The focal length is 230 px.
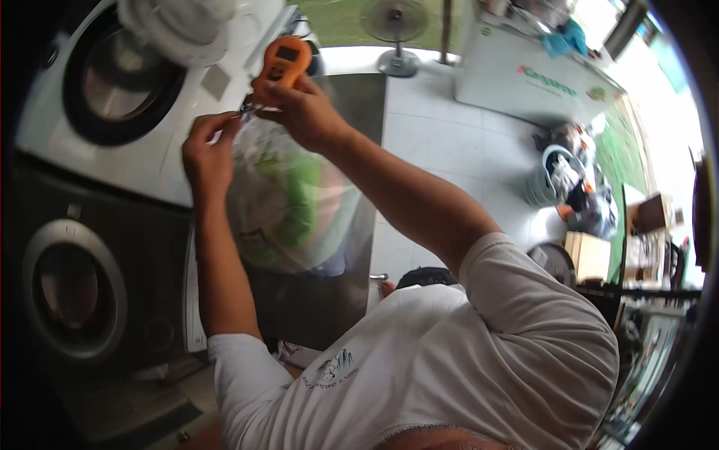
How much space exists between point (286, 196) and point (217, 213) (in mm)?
132

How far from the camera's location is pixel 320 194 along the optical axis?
1.330ft

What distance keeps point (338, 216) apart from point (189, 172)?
0.293 m

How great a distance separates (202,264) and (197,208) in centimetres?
7.8

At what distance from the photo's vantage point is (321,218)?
417mm

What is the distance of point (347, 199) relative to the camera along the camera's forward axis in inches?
18.65

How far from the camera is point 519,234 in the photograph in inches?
51.69

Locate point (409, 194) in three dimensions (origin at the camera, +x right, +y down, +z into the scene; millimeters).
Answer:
(60, -25, 282)

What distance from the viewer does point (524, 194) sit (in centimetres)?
128.3

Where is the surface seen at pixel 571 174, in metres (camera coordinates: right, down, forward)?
(1.224, -0.227, 0.895)

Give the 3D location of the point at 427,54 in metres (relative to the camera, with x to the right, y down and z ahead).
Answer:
(0.580, -1.394, 1.602)

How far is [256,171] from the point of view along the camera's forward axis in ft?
1.233

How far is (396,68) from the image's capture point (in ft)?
5.309

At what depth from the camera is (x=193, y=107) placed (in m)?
0.543

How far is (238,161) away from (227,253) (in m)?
0.205

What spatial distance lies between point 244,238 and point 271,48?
12.97 inches

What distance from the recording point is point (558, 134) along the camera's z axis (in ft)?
3.704
